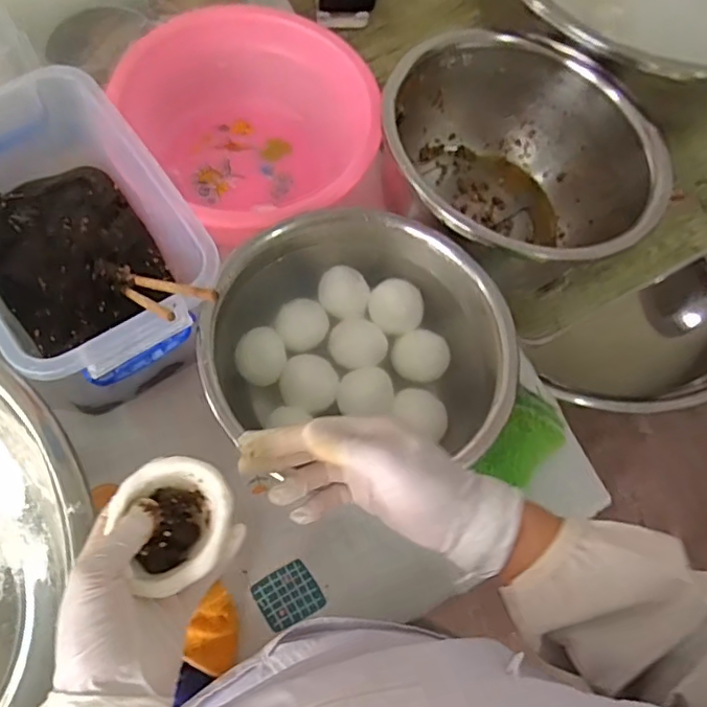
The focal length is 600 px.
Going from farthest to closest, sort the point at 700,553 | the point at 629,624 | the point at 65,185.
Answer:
1. the point at 700,553
2. the point at 65,185
3. the point at 629,624

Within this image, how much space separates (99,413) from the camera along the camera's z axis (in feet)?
1.885

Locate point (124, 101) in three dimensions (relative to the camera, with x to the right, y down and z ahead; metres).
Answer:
(-0.246, -0.265, 0.639)

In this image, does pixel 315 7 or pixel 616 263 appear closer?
pixel 616 263

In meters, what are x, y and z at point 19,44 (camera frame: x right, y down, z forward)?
(-0.341, -0.313, 0.600)

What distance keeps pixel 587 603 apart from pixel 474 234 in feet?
1.161

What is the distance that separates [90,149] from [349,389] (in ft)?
1.166

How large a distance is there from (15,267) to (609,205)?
2.055ft

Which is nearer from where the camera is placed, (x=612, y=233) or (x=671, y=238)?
(x=612, y=233)

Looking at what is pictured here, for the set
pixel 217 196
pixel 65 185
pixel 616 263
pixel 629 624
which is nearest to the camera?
pixel 629 624

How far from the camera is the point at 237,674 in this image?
0.399m

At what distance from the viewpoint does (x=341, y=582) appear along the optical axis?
54.4cm

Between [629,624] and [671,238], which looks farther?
[671,238]

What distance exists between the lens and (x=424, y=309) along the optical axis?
635 mm

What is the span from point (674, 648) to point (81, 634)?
0.299 metres

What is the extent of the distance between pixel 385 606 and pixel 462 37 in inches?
21.64

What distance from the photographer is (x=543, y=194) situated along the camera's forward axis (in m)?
0.793

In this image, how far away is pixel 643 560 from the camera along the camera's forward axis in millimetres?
335

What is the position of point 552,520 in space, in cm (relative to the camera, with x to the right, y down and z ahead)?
(11.3, 9.9, 36.6)

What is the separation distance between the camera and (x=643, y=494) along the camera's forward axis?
1.428 meters

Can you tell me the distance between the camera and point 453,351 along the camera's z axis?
0.618 m

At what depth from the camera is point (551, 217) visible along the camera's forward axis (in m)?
0.779

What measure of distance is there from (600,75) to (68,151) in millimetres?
560
